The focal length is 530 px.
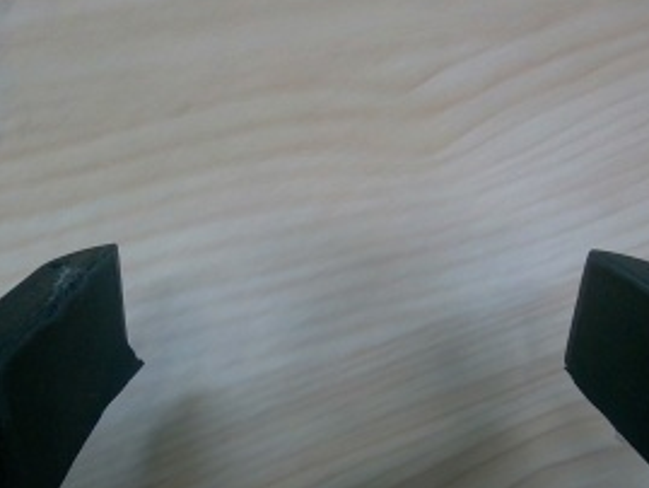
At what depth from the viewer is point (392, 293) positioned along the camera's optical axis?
0.424 feet

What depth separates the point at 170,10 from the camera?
0.595 feet

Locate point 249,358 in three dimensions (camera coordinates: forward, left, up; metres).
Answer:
(0.120, 0.017, -0.026)

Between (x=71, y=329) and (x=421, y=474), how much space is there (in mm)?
75

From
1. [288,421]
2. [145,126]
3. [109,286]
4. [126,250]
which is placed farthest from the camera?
[145,126]

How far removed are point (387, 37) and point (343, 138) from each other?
0.046 metres

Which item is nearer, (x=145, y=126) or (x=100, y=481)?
(x=100, y=481)

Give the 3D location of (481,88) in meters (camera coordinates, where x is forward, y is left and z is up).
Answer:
(0.166, -0.048, 0.048)

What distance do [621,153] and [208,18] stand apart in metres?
0.137

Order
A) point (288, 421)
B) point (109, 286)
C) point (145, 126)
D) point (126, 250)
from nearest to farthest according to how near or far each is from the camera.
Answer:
point (109, 286) → point (288, 421) → point (126, 250) → point (145, 126)

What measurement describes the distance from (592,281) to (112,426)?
0.098 metres

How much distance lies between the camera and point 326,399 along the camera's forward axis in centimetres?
11.6

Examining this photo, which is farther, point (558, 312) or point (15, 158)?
point (15, 158)

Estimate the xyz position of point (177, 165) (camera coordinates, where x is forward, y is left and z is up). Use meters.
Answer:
(0.147, 0.042, 0.022)

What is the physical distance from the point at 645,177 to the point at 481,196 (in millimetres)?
46

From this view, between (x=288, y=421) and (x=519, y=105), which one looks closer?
(x=288, y=421)

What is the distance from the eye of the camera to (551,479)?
0.348ft

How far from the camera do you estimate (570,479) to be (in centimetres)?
10.6

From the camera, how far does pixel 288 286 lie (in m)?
0.130

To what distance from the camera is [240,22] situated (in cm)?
17.9

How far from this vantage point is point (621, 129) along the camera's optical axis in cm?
15.7

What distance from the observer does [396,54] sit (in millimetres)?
172

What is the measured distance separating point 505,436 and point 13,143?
152 mm
